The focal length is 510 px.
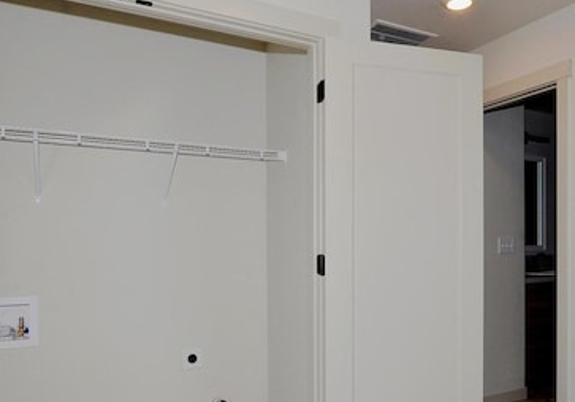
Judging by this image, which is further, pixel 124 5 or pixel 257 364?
pixel 257 364

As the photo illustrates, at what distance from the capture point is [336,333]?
2167 millimetres

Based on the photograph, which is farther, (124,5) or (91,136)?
(91,136)

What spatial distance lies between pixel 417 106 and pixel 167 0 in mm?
1139

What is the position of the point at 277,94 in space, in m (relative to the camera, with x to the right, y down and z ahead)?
(-0.05, -0.65, 3.20)

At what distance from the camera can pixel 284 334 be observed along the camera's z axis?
302 cm

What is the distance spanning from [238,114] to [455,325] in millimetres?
1865

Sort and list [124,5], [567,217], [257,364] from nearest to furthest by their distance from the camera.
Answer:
[124,5] < [567,217] < [257,364]

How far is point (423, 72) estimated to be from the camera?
7.77 ft

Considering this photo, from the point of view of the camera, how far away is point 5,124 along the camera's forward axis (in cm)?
276

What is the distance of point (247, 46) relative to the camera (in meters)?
3.36

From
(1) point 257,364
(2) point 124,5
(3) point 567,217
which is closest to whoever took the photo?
(2) point 124,5

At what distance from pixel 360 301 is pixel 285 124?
130 cm

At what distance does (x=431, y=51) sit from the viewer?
2390mm

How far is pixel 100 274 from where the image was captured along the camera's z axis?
290 centimetres

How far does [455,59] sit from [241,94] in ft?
4.64

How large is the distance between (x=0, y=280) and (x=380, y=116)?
206 cm

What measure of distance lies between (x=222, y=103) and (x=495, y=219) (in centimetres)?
217

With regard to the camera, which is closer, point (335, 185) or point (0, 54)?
point (335, 185)

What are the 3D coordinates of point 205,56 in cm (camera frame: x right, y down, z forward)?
(-49, -87, 325)

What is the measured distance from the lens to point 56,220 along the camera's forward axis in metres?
2.82

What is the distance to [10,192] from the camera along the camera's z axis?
8.97 ft

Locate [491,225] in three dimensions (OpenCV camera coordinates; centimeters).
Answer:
(156, 19, 373)
